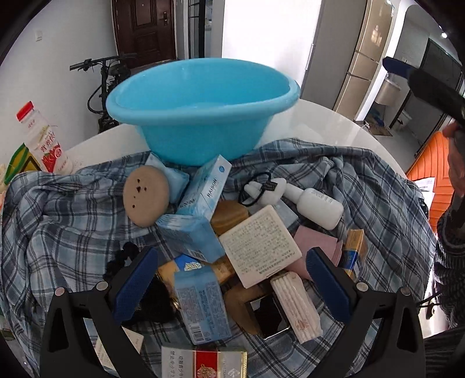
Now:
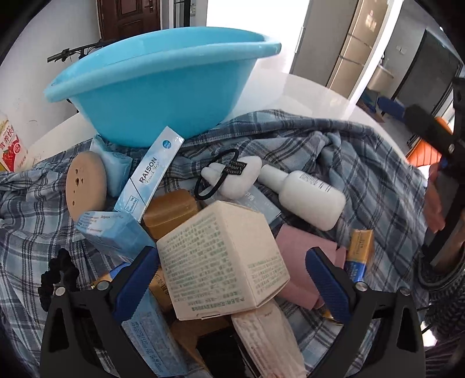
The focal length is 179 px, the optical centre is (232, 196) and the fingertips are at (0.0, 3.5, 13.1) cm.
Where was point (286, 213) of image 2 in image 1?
[302, 218]
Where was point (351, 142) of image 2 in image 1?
[353, 163]
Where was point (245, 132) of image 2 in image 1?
[272, 158]
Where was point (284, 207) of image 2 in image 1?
[300, 214]
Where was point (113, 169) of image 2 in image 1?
[175, 182]
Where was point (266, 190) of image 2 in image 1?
[288, 201]
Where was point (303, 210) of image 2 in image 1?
[313, 216]
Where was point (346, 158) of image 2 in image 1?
[347, 177]
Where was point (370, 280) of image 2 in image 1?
[366, 270]
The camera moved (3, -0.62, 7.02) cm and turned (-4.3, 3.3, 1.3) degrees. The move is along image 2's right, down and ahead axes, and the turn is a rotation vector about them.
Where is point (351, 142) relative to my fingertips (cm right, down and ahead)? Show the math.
In image 1: (353, 163)
Lens distortion: too large to triangulate
Estimated depth ≈ 23.5 cm
Right of the camera ≈ 19.5 cm
Down from the camera ≈ -8.8 cm
Offset = (right, down, depth) − fingertips = (19.5, -8.8, 23.5) − (0.0, 3.5, 13.1) = (19.5, -12.3, 10.4) cm
Would the fingertips close on that exact spot? no
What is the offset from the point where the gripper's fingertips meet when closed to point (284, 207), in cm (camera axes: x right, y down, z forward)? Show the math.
In image 1: (300, 214)
Lens distortion: small
Without the rotation = (300, 214) rotated by (4.3, -3.3, -1.3) degrees = (288, 199)
Parallax in y = 199 − 207 = -8 px, too small to triangulate
Estimated depth ≈ 17.4 cm
Right of the camera = (x − centre x) × depth / focal length = (284 − 232) × 17.4 / 179 = 5.1 cm
Down from the camera = (y − centre y) × depth / focal length = (207 − 196) × 17.4 / 179 = 1.1 cm
Offset = (right, down, depth) − fingertips = (5.1, 1.1, 17.4) − (0.0, 3.5, 13.1) = (5.1, -2.4, 4.3) cm
Would the fingertips close on that exact spot? no
